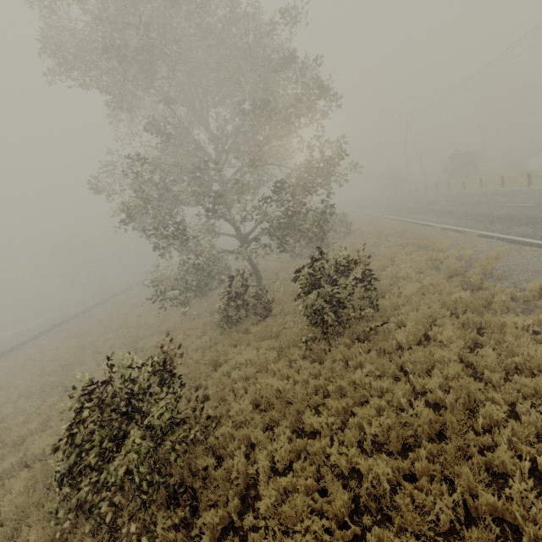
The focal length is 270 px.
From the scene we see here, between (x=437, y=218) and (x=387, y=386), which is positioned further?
(x=437, y=218)

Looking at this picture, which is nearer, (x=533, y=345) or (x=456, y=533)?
(x=456, y=533)

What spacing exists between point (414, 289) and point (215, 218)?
10.7 metres

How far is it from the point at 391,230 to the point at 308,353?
1471 cm

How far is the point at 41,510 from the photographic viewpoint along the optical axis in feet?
19.2

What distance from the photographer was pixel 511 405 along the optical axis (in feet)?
17.3

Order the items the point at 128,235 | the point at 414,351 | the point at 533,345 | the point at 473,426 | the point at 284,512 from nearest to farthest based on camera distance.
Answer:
the point at 284,512 < the point at 473,426 < the point at 533,345 < the point at 414,351 < the point at 128,235

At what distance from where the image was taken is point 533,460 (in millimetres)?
4324

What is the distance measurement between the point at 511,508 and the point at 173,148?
2029cm

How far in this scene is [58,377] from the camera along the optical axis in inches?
584

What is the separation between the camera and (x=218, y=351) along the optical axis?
11.0 meters

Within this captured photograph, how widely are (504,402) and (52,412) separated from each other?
14650 millimetres

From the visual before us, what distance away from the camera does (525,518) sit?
363cm

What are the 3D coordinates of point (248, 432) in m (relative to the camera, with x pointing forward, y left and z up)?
(6.46, 0.54, -3.85)

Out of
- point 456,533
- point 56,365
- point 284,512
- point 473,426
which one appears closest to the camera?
point 456,533

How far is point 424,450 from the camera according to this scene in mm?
4734

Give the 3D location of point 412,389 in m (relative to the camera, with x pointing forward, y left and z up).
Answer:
(6.45, -3.38, -2.81)

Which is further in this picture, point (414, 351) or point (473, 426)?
point (414, 351)

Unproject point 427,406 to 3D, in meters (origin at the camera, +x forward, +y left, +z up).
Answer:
(5.89, -3.40, -2.94)

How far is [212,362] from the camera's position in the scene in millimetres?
10336

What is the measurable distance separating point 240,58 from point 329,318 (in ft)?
48.6
